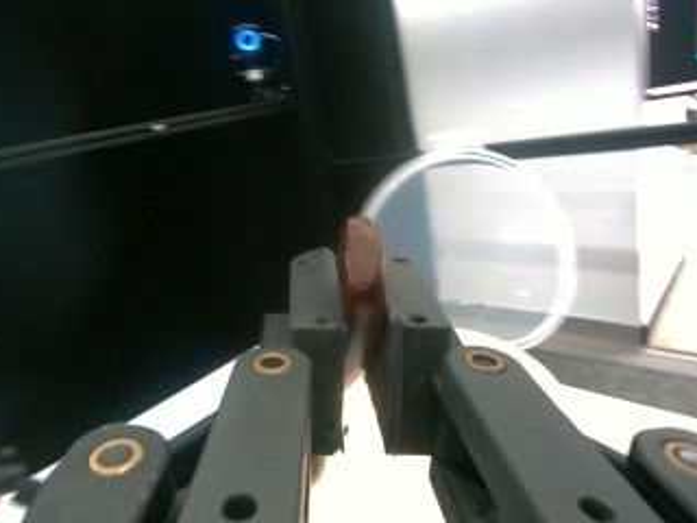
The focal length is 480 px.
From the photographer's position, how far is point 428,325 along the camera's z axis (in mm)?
79

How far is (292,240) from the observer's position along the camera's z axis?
1587 millimetres

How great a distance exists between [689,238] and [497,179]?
6.225 ft

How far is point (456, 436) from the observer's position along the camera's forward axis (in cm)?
7.4

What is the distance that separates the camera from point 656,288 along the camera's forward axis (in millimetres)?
1857

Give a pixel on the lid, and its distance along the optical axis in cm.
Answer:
(499, 251), 30.5 cm

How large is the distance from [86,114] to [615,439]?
1.176 m

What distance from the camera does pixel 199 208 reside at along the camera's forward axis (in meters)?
1.321

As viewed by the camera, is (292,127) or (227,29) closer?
(227,29)

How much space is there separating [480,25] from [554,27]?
8.89 inches

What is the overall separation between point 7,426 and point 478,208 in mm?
1189

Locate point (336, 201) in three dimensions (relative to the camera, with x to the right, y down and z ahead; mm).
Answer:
(-43, -201, 1590)

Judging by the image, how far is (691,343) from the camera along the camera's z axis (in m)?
1.743

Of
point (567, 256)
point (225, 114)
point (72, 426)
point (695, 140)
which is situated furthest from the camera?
point (225, 114)

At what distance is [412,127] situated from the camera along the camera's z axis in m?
1.803

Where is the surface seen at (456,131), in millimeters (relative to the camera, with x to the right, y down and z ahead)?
(391, -476, 1775)

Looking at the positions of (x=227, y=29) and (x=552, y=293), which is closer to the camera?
(x=552, y=293)

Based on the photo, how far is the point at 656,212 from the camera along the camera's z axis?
1750 mm
